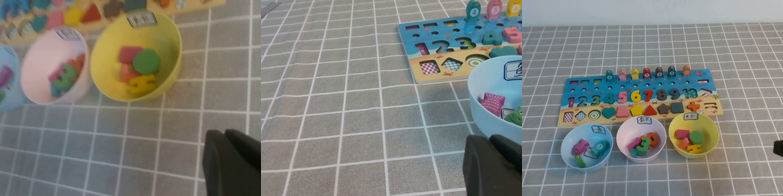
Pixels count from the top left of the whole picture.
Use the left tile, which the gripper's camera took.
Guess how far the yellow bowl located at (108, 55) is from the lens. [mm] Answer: approximately 345 millimeters
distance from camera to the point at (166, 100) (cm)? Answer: approximately 31.2 centimeters
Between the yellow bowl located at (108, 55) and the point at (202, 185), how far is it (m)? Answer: approximately 0.204 meters
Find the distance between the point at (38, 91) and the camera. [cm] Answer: approximately 38.8 centimeters
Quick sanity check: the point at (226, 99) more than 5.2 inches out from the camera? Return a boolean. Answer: true
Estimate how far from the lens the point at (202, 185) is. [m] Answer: approximately 0.270 meters
